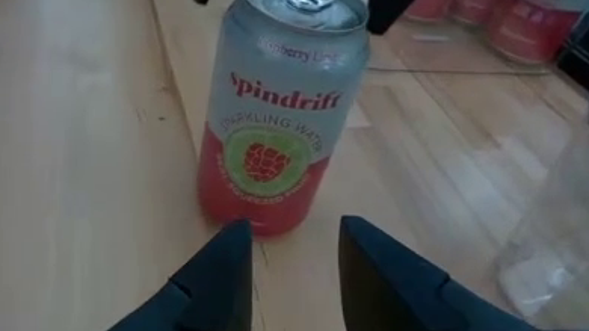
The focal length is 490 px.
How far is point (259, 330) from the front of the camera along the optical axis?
0.227 metres

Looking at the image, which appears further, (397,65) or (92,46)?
(397,65)

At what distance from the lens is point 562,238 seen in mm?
258

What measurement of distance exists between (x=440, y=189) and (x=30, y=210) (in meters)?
0.247

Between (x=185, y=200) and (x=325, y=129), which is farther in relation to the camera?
(x=185, y=200)

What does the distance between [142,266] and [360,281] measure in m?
0.174

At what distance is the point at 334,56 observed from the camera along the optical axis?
0.200 metres

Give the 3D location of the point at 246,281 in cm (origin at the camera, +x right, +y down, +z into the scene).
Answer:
(-0.9, 2.1, 9.0)

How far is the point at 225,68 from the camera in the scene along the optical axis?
206mm

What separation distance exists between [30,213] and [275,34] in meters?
0.155

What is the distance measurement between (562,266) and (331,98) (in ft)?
0.523

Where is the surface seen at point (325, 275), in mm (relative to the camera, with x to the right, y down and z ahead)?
(15, 57, 259)

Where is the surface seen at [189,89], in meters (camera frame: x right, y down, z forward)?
(-0.076, -0.054, 0.348)

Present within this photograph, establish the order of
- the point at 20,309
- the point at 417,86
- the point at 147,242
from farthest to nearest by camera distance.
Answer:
1. the point at 417,86
2. the point at 147,242
3. the point at 20,309

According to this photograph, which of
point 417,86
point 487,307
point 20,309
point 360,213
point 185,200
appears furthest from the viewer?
point 417,86

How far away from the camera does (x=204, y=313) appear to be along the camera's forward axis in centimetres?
6.5

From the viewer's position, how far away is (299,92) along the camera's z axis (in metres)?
0.205

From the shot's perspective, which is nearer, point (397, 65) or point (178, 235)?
point (178, 235)

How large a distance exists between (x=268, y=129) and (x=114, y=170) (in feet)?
0.363

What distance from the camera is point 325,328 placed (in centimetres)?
23.7

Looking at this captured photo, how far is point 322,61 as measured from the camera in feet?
0.654

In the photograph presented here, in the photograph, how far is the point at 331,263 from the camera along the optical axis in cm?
26.6

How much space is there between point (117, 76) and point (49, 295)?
179 mm
